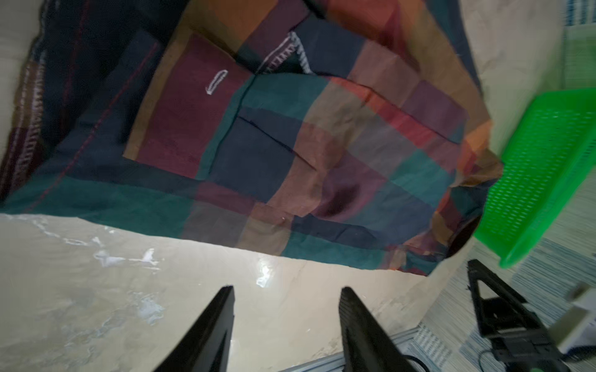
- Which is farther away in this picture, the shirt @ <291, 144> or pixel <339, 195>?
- pixel <339, 195>
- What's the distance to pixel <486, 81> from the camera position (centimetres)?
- about 31.4 cm
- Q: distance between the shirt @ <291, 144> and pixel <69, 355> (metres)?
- about 0.239 m
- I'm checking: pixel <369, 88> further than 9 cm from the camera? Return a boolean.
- true
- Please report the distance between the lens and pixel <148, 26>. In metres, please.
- about 0.111 m
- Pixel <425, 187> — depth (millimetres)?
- about 220 mm
